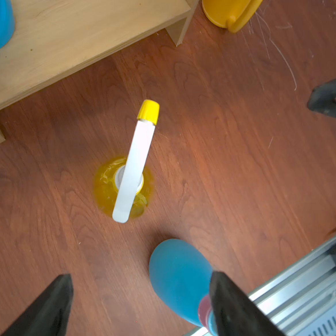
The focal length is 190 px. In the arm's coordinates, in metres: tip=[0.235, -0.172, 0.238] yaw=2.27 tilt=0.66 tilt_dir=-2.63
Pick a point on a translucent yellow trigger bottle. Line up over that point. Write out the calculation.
Translucent yellow trigger bottle: at (128, 184)
Going straight down, the gripper lands at: (124, 229)
Offset right in the picture ~ -0.005 m (measured in the arm's xy plane; from this camera angle, the point appears right of the landing spot)
Offset up in the picture ~ 0.050 m
Picture right, in the arm's axes = (cos(yaw), sin(yaw)) = (cos(2.27), sin(2.27)) = (-0.644, 0.765)
Picture up, in the arm's axes = (-sin(yaw), cos(yaw)) = (-0.765, -0.644)
Move = offset right * picture right + offset up * picture up = -0.005 * (-0.644, 0.765) + 0.050 * (-0.765, -0.644) = (-0.035, -0.036) m
Target = tip + move = (0.235, -0.172) + (-0.035, -0.036) = (0.200, -0.208) m
Length of the move = sqrt((-0.035)**2 + (-0.036)**2) = 0.050 m
Already lined up (within 0.02 m)? 0.050 >= 0.02, so no
